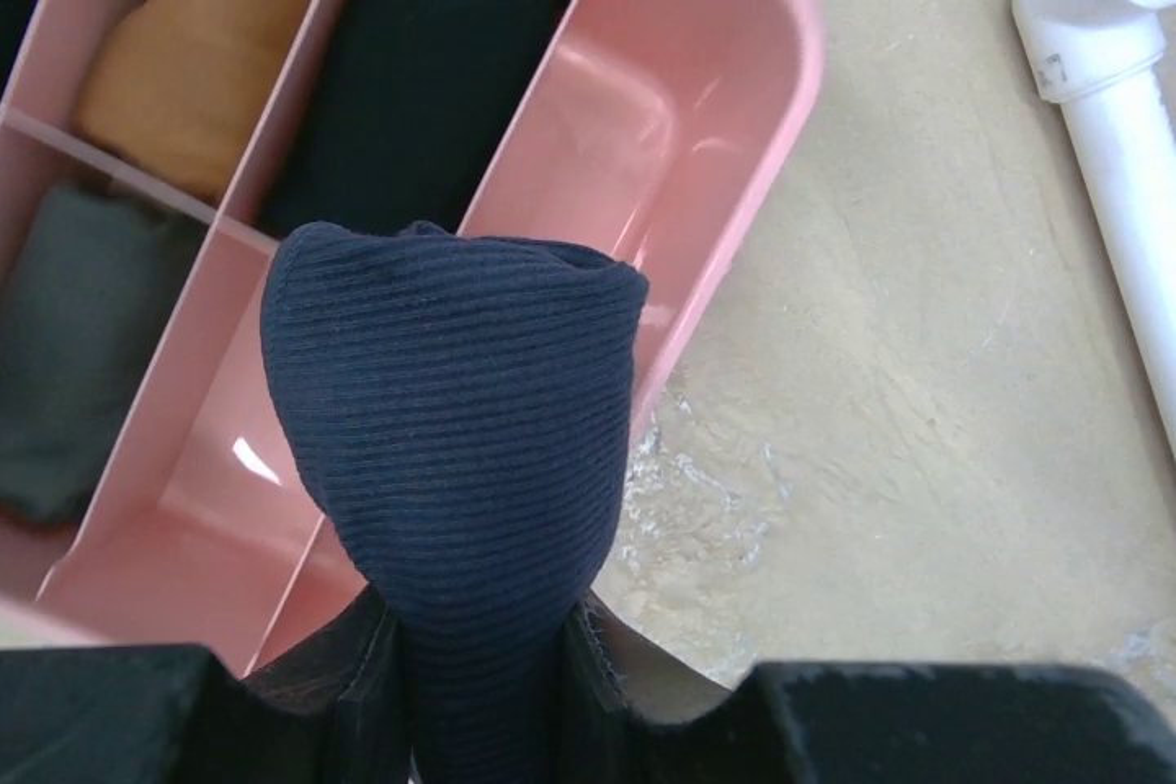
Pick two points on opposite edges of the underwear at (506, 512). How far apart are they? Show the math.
Actual size ≈ 4.8 cm
Edge pixels: (305, 487), (616, 526)
Apparent size = √((616 − 305)² + (526 − 487)²) = 313 px
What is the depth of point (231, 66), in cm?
19.3
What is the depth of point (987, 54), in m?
0.26
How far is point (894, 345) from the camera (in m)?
0.27
